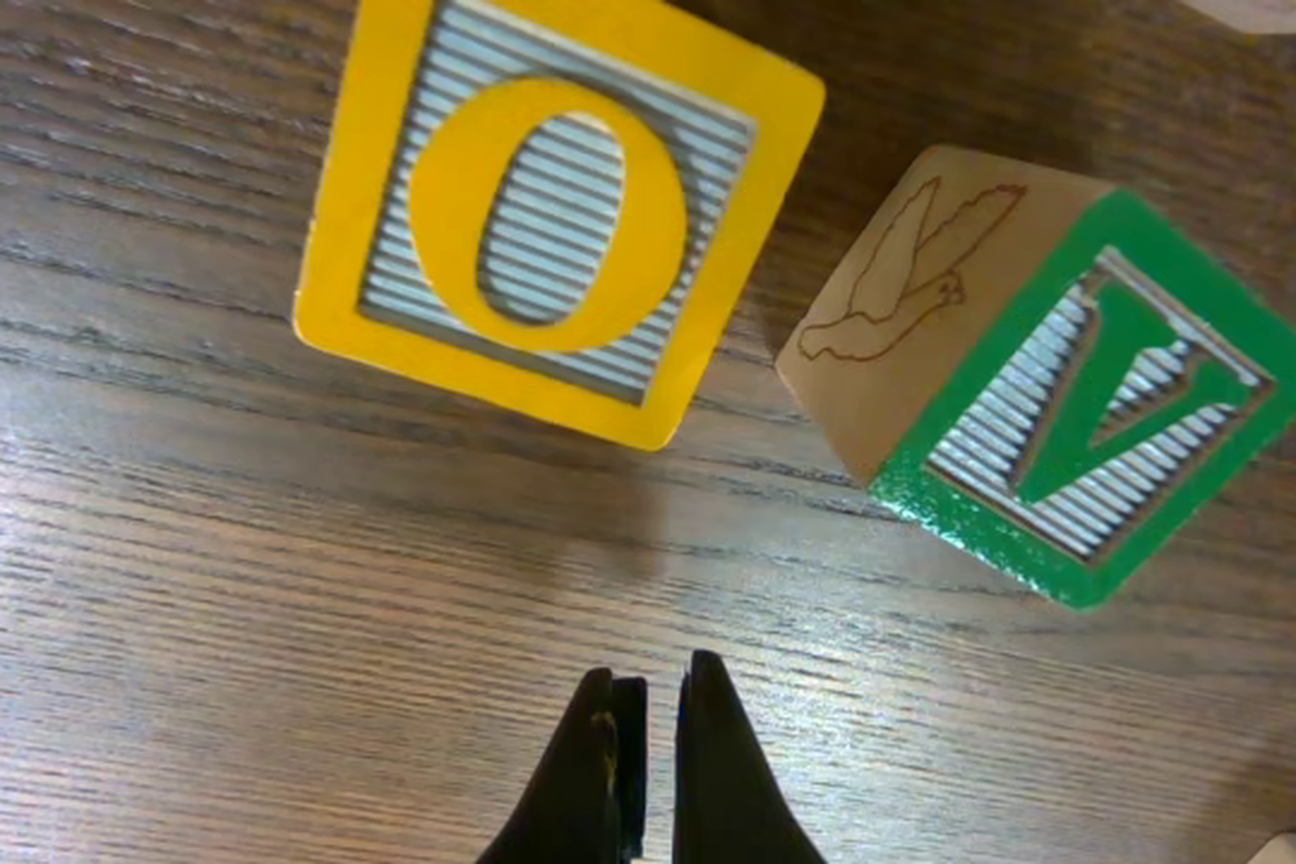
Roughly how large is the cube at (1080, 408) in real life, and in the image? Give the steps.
True size ≈ 4.1 cm
Edge pixels: (868, 231), (1197, 507)
Size in the image = √((1197 − 868)² + (507 − 231)²) = 429 px
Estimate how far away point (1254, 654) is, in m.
0.123
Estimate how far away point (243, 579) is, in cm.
10.1
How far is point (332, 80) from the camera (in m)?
0.077
